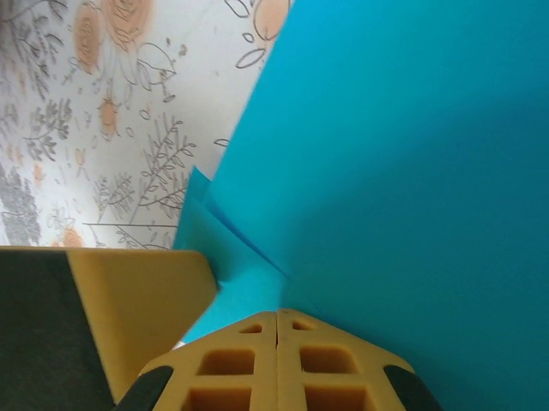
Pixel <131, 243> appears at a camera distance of 16.4 cm.
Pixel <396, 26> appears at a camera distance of 6.4 cm.
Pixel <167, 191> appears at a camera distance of 13.3 cm.
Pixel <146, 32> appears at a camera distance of 12.3 cm.
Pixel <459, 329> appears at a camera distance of 6.3 cm.
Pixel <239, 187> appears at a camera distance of 9.2 cm.
